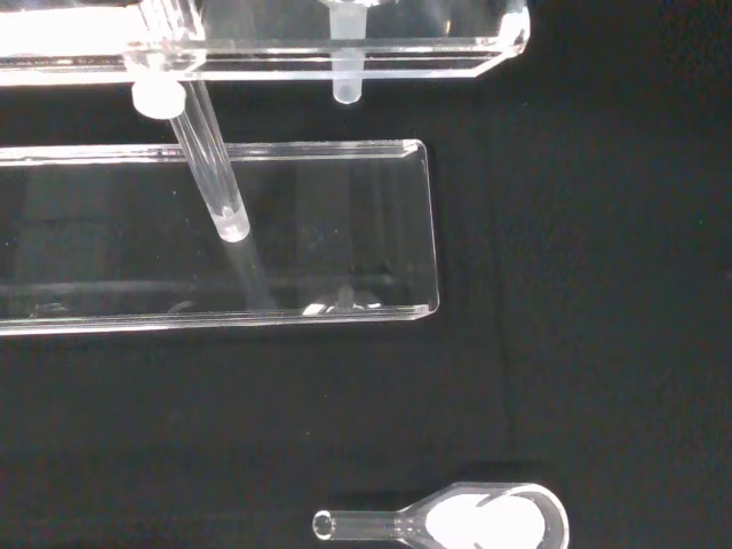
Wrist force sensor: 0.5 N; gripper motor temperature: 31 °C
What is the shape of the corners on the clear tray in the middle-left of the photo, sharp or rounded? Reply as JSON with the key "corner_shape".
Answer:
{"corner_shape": "rounded"}
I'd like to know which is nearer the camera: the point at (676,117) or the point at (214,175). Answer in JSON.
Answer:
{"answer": "point at (214,175)"}
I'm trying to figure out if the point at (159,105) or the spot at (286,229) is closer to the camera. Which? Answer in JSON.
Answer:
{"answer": "point at (159,105)"}
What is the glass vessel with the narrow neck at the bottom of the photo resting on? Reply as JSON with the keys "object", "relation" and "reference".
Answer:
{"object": "glass vessel with a narrow neck", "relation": "on", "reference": "black surface"}
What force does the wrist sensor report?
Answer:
The wrist force sensor reports 0.5 N.
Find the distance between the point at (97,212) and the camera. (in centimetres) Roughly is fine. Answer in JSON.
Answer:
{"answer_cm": 35}
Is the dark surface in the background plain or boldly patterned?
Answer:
The dark surface is plain, with no bold pattern.
